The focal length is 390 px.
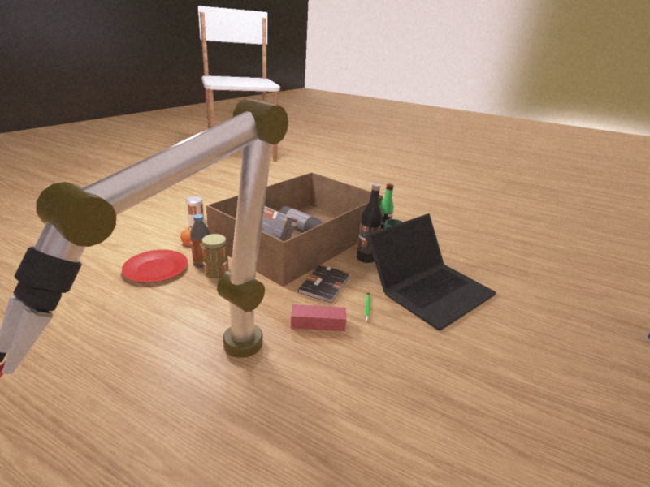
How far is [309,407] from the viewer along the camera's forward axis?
2.911ft

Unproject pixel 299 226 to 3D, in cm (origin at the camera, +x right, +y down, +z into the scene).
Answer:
(-10.7, -7.3, 162.1)

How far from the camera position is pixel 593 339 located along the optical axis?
46.00 inches

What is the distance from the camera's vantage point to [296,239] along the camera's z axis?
126.2 centimetres

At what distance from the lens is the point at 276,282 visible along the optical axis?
130.9cm

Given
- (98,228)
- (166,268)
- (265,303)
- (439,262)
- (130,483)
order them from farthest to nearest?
(439,262) > (166,268) > (265,303) > (130,483) > (98,228)

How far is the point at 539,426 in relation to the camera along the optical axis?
885mm

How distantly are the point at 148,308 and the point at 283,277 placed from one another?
41.6 cm

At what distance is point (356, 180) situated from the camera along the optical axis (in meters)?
2.306

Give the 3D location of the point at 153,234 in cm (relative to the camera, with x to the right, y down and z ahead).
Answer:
(-68.9, -3.4, 154.7)

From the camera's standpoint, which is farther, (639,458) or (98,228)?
(639,458)

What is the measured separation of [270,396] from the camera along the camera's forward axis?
0.905 metres

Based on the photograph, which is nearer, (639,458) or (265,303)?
(639,458)

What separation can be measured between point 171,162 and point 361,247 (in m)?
0.893

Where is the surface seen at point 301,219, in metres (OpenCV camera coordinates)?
(-0.100, -0.100, 1.616)

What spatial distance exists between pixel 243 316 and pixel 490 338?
72.2 cm

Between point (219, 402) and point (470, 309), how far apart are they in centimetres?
80.5

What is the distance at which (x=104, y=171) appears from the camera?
2.140 metres

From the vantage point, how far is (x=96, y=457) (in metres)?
0.752

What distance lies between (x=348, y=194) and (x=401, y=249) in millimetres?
487

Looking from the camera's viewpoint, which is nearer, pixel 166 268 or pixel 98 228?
pixel 98 228

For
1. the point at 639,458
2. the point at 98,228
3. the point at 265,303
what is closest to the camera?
the point at 98,228

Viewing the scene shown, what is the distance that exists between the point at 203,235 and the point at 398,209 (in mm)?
1034
